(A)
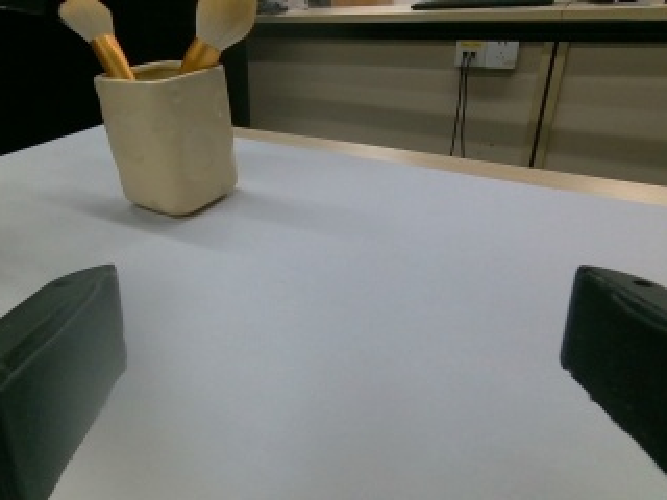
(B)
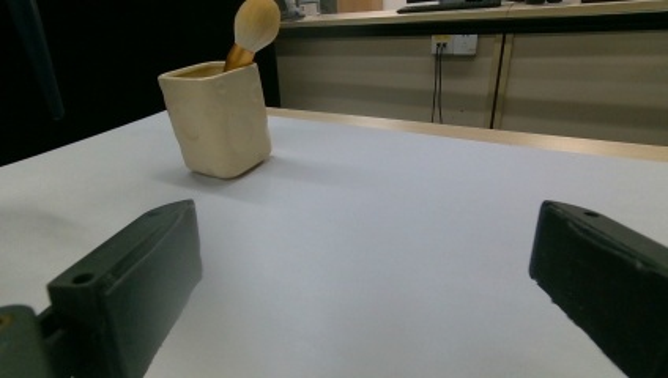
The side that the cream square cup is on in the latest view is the left.
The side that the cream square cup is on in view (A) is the left.
